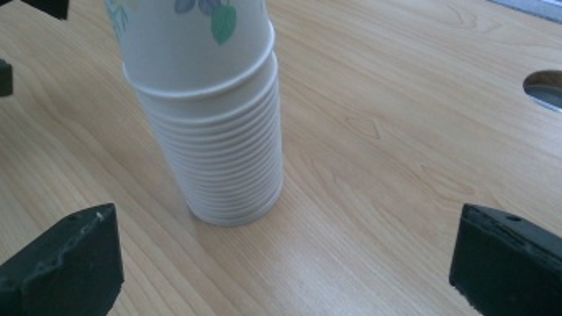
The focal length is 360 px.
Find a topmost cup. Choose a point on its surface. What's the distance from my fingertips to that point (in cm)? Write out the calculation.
Where the fingertips would meet: pixel (281, 216), depth ≈ 11.2 cm
Topmost cup: pixel (194, 43), depth ≈ 13.4 cm
Forward = object depth - fingertip depth = 13.4 - 11.2 = 2.2 cm
Right of the fingertips ≈ -3.1 cm
Down from the fingertips ≈ -6.4 cm
Straight-line distance = sqrt(forward^2 + right^2 + down^2) = sqrt(2.2^2 + (-3.1)^2 + (-6.4)^2) = 7.4 cm
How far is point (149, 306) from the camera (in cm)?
21.6
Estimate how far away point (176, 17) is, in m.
0.13
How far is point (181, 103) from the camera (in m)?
0.15
